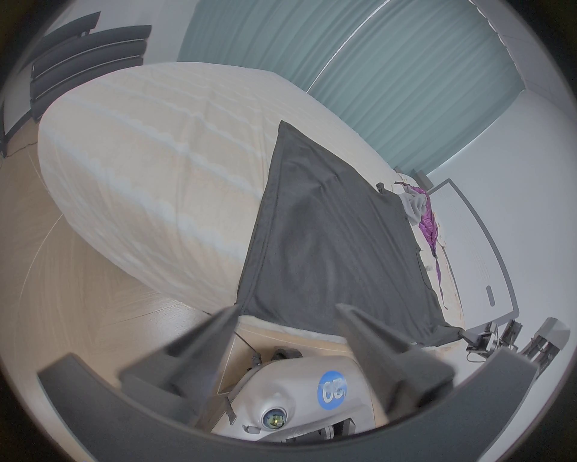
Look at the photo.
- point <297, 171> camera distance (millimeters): 237
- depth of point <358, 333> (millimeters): 72
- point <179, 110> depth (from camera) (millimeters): 173
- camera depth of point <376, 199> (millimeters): 408
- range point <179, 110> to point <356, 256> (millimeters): 351
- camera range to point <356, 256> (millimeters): 219
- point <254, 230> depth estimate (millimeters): 158
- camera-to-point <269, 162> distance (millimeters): 222
